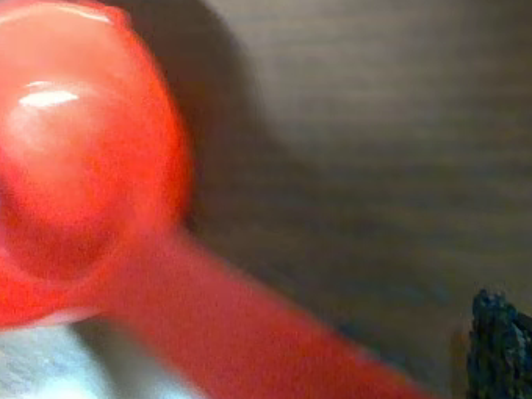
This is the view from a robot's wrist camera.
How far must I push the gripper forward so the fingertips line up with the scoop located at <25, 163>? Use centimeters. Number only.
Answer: 4.3
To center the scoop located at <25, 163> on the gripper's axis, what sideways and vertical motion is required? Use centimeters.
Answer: left by 4.3 and up by 2.4
